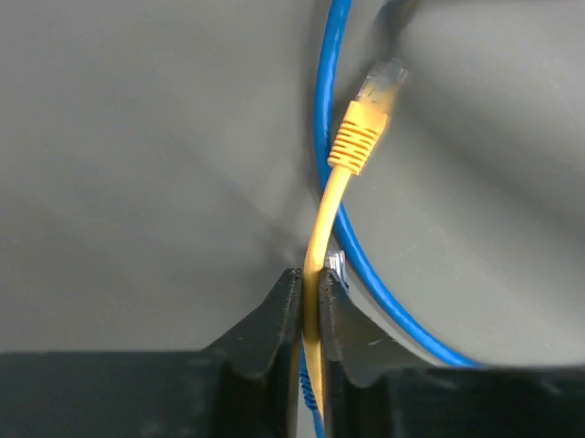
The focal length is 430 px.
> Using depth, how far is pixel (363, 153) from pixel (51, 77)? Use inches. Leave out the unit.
3.9
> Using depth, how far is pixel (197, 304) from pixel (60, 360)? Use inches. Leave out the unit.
4.8
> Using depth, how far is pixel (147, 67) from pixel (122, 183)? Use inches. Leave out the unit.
1.5
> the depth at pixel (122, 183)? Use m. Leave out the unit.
0.144
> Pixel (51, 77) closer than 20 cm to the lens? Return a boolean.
true
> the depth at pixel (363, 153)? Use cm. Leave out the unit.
14.1
